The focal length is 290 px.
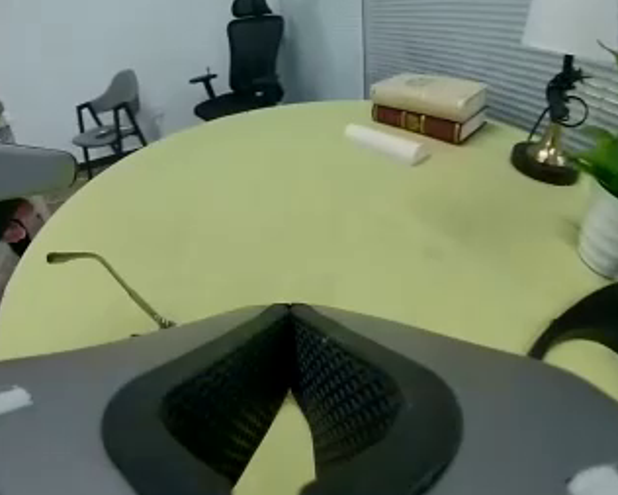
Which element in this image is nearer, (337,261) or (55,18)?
(337,261)

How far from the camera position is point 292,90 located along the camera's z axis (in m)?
2.070

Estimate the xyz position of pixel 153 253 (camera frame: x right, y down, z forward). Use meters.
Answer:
(-0.197, 0.015, 0.357)

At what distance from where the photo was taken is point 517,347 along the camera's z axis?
0.243 metres

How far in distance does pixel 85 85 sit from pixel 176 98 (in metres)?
0.749

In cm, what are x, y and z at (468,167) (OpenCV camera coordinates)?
(27.9, -12.5, 46.8)

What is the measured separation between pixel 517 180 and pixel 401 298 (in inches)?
12.47

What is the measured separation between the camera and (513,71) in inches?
23.52

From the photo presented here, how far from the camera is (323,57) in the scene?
144.3 centimetres

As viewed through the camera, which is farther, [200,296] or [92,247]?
[92,247]

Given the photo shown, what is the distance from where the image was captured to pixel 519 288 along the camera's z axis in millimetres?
287

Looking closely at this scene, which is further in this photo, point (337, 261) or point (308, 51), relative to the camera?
point (308, 51)

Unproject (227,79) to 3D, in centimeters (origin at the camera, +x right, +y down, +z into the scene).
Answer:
(-63.6, -127.3, 196.1)

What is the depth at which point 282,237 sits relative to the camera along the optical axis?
0.371 meters

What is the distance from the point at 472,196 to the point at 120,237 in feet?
1.681

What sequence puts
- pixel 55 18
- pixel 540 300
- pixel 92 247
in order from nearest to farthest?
pixel 540 300 → pixel 92 247 → pixel 55 18

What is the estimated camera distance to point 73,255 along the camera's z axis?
0.335m

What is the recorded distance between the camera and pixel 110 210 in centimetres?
42.9

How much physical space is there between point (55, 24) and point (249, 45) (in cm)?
152.1

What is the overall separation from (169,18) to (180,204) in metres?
2.068

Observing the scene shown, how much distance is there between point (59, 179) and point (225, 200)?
0.975 ft

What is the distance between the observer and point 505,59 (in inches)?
23.53

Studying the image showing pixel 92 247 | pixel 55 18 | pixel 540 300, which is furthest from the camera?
pixel 55 18
